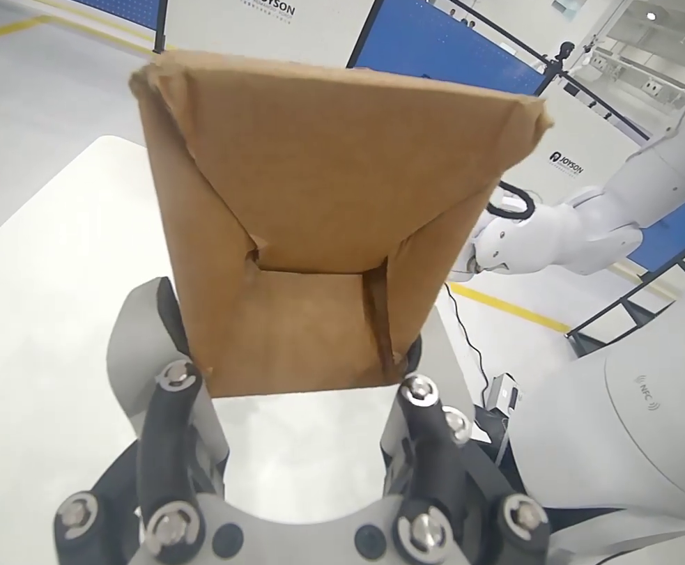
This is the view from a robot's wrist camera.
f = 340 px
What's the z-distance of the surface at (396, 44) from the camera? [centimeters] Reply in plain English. Somewhere near 262.5 cm.
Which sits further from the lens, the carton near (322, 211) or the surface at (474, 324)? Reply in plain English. the surface at (474, 324)
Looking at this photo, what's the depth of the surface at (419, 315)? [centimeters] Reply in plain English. Its depth is about 10.2 cm.
